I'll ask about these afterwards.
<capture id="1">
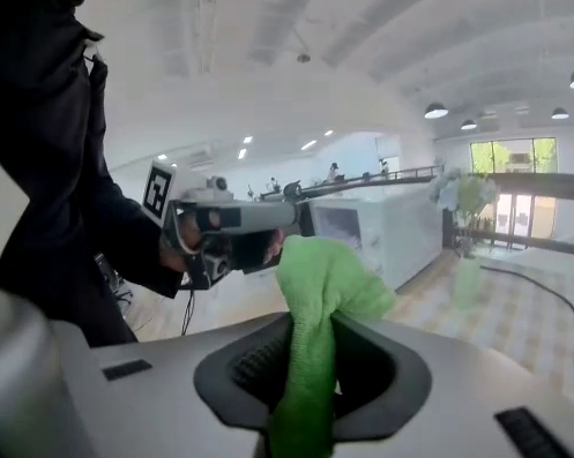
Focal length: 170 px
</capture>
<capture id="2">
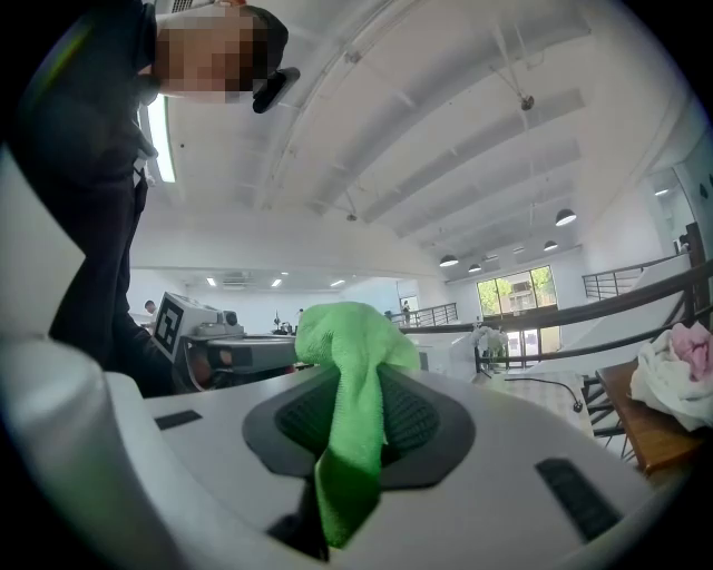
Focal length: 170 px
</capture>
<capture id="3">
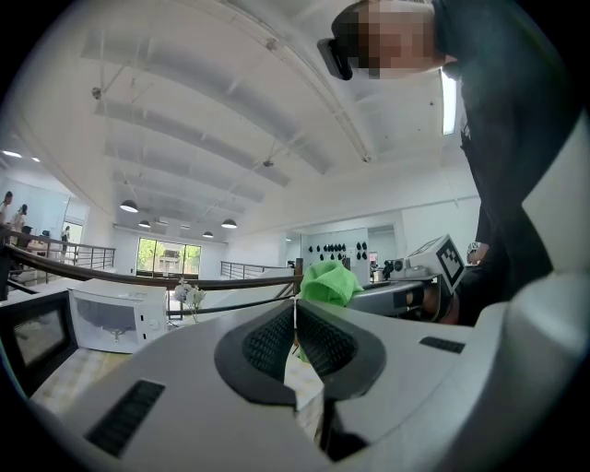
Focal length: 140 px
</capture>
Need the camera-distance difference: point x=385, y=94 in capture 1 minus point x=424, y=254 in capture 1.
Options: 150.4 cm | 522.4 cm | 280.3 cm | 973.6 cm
280.3 cm
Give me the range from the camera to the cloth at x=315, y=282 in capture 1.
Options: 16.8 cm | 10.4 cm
10.4 cm
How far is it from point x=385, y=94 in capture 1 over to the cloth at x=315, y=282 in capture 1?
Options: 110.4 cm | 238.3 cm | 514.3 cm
514.3 cm
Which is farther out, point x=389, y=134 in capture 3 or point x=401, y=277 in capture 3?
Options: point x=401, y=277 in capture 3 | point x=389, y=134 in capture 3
point x=389, y=134 in capture 3
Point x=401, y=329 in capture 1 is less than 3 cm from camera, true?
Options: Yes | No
No
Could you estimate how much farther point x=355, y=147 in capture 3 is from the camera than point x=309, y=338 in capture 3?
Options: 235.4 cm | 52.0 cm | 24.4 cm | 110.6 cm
235.4 cm
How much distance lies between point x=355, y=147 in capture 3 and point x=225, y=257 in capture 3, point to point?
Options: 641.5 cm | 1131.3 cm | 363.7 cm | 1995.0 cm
641.5 cm
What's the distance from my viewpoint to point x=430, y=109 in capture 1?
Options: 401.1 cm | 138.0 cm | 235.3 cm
235.3 cm
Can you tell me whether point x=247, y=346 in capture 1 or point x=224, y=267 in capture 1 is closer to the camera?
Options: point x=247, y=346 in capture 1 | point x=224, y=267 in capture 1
point x=247, y=346 in capture 1
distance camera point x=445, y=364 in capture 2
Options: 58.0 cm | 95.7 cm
58.0 cm
